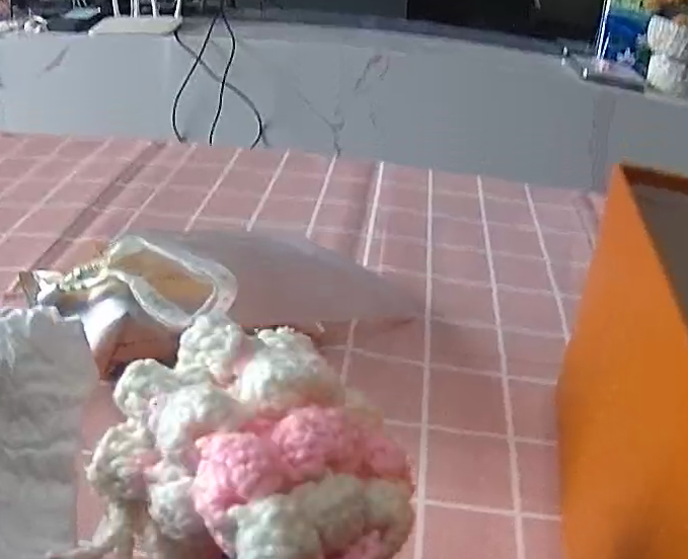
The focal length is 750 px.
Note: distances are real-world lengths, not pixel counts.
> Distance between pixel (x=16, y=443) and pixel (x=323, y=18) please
1.67 meters
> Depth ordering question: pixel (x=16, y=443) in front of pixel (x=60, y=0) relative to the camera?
yes
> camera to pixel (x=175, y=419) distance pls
0.13 meters
